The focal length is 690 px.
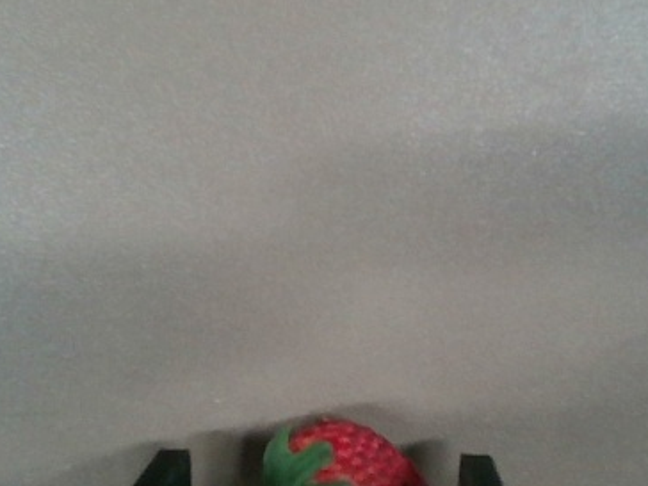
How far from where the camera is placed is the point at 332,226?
158 mm

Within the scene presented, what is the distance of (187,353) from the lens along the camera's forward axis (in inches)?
6.26

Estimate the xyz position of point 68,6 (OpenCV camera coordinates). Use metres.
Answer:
(-0.055, -0.051, 0.153)

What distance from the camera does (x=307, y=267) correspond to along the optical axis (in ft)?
0.520

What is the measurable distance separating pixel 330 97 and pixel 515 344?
0.237ft

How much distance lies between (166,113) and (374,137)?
0.153 feet

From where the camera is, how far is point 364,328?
160 millimetres

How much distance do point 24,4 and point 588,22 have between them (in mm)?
126

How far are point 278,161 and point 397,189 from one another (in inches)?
1.09

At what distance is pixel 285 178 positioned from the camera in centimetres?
15.7

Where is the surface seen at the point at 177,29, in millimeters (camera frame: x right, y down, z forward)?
(-32, -47, 154)

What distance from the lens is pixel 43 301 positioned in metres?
0.157

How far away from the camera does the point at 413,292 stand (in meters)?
0.160

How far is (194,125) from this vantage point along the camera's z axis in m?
0.155

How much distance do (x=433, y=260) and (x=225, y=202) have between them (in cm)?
4.9

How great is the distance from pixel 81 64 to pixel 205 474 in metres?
0.096

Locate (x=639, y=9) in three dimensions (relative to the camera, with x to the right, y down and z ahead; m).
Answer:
(0.074, -0.055, 0.156)

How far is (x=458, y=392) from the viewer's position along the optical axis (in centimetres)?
16.2
